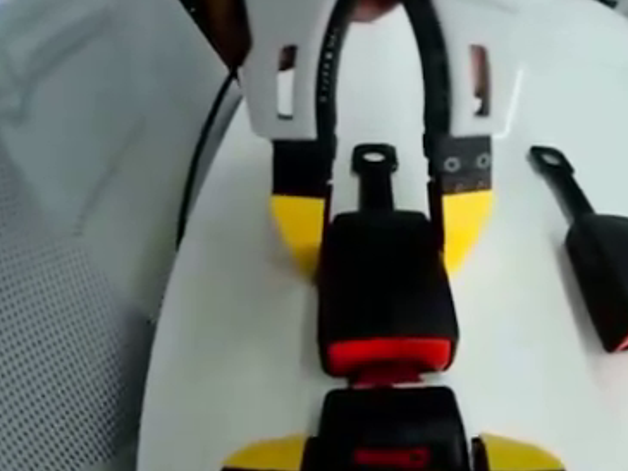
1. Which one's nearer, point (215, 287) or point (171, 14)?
Point (215, 287).
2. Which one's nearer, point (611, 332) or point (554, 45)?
Point (611, 332).
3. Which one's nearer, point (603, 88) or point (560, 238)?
Point (560, 238).
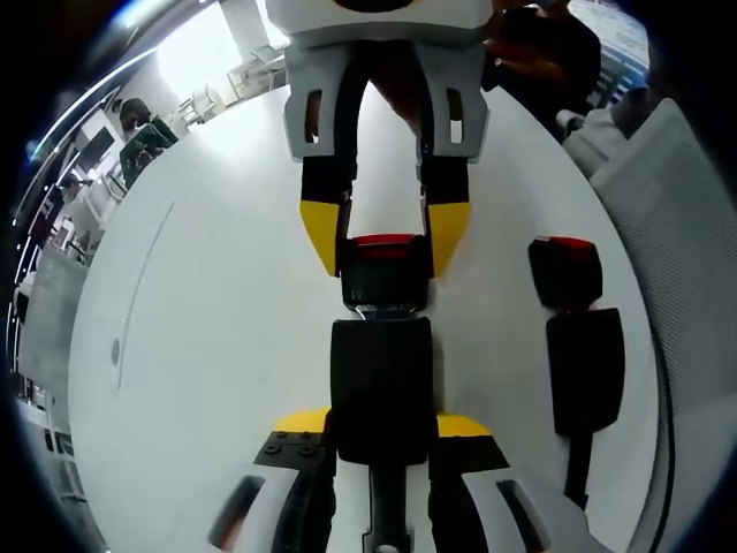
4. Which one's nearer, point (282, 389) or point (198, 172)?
Point (282, 389).
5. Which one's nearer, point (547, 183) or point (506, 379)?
Point (506, 379).
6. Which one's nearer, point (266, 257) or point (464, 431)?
Point (464, 431).
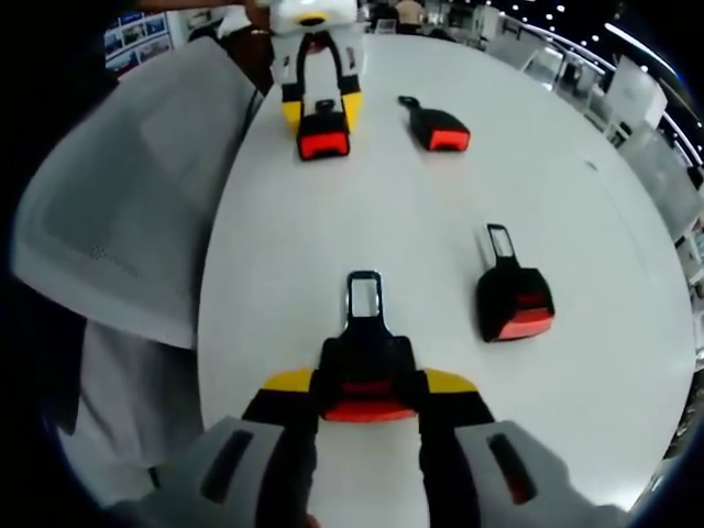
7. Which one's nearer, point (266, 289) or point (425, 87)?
Point (266, 289).
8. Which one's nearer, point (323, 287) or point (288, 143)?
Point (323, 287).
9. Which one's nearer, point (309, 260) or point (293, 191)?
Point (309, 260).
